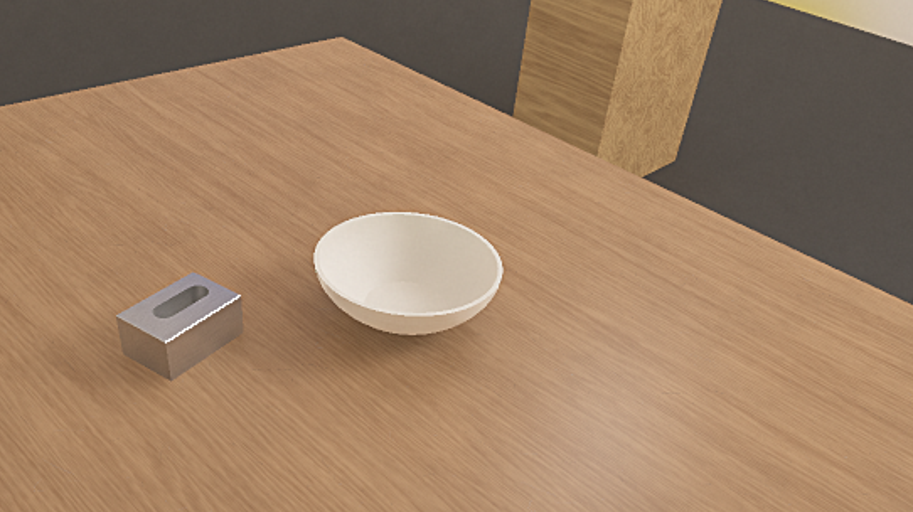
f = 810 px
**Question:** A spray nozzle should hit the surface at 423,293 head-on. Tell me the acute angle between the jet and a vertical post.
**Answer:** 2 deg

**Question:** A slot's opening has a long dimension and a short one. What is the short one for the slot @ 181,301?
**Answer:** 1.5 centimeters

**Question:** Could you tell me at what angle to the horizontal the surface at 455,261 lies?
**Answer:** 47 deg

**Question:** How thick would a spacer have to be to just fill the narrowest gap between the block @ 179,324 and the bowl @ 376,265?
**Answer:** 5.3 centimeters

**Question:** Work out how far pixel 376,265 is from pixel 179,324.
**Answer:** 16.5 centimeters

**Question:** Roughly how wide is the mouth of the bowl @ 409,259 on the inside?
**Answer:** 12.8 centimeters

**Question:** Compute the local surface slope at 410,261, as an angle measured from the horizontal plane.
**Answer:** 39 deg

